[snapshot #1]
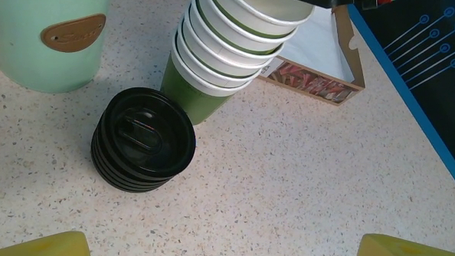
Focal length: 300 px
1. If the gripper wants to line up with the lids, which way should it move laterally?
left
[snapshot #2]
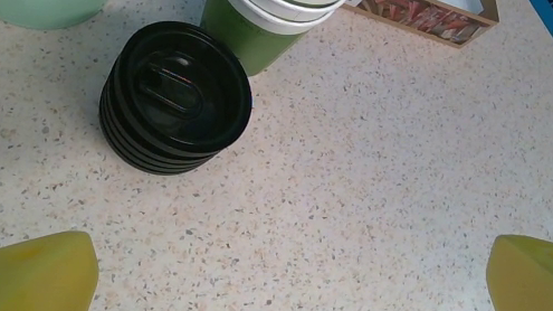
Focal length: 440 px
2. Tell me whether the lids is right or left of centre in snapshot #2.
left
